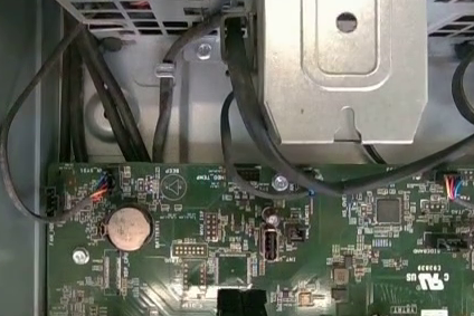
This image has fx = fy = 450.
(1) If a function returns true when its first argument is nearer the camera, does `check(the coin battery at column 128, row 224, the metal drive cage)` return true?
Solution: no
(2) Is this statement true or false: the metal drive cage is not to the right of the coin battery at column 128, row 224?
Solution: false
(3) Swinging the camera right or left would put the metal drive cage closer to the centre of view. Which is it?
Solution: right
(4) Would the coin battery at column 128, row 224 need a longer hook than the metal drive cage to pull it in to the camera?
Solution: yes
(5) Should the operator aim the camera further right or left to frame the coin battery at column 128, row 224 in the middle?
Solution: left
